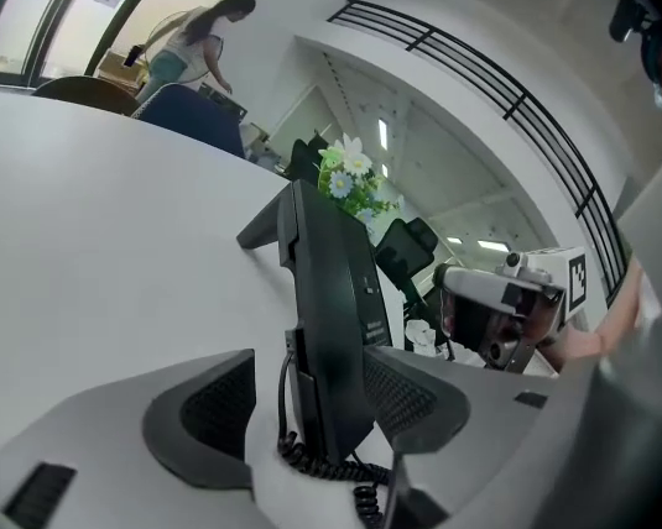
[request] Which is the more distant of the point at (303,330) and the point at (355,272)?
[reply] The point at (355,272)
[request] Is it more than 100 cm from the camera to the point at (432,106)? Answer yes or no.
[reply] Yes
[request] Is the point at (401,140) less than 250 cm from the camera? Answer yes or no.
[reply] No
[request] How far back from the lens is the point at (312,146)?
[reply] 120.3 cm
